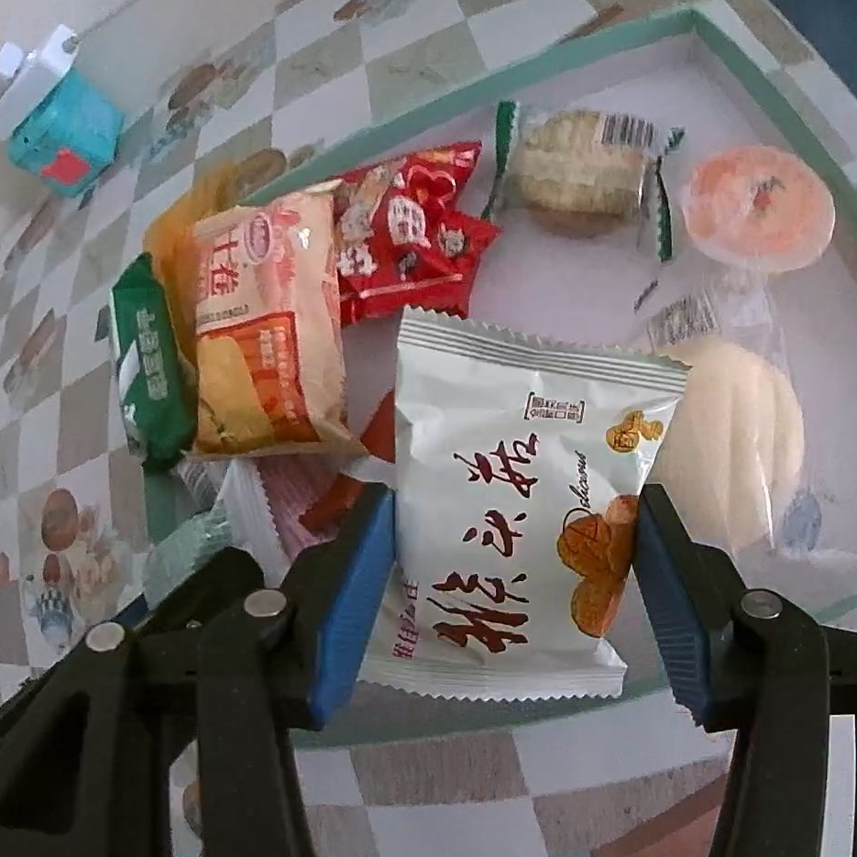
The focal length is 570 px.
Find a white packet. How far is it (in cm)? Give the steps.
Position in the image: (522, 488)
Edge pixels: (395, 497), (631, 543)
Span in pixels = sqrt((631 - 395)^2 + (543 - 497)^2) = 240 px
Real span: about 5.0 cm
Distance from the camera = focal length * real span / span in pixels = 570 * 5.0 / 240 = 11.9 cm
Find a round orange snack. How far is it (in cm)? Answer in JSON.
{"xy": [756, 206], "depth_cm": 15.6}
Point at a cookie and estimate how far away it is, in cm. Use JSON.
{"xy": [577, 159], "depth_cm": 20.1}
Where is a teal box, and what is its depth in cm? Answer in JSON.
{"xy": [66, 141], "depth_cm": 33.6}
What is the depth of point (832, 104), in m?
0.204
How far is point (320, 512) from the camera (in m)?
0.165
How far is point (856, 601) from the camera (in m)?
0.133
